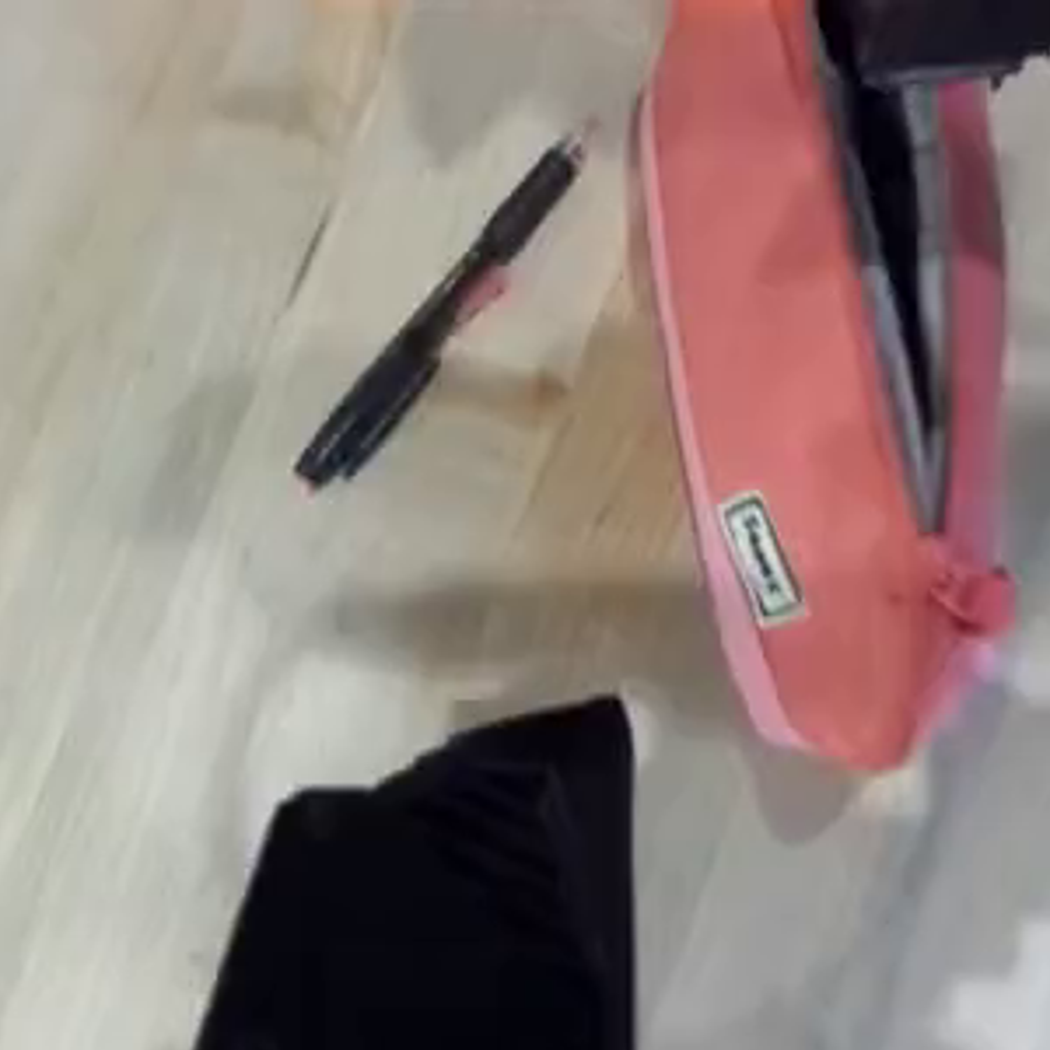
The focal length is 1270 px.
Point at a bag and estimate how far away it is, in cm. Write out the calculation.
Position in the image: (761, 561)
Edges: (674, 392), (999, 370)
Apparent span = sqrt((999 - 674)^2 + (392 - 370)^2) = 326 px
Real span: about 8.3 cm
Depth = focal length * real span / apparent span = 1270 * 8.3 / 326 = 32.3 cm
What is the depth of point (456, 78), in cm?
40.0
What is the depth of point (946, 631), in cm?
30.4
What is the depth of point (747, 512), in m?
0.334
